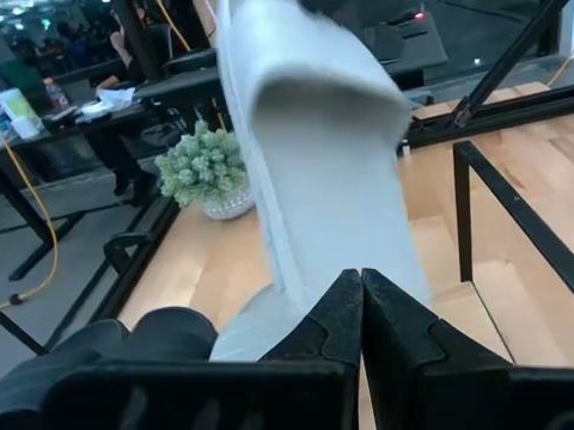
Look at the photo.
<question>distance the surface at column 60, row 42 and the surface at column 117, row 94
No need to be exact.</question>
<answer>Roughly 178 centimetres.</answer>
<question>Is the surface at column 493, row 23 nearer than 700 centimetres to the camera or not? (Y/N)</question>
<answer>Y.</answer>
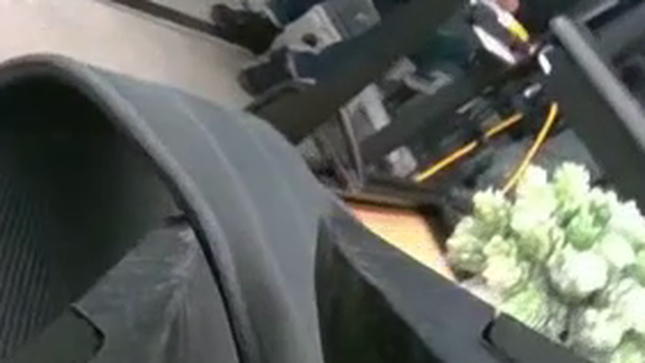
<question>distance the surface at column 423, row 205 and the surface at column 340, row 286
No need to be exact.</question>
<answer>Roughly 50 centimetres.</answer>
<question>Is the surface at column 625, row 26 nearer than 60 centimetres to the camera or not? (Y/N)</question>
<answer>N.</answer>
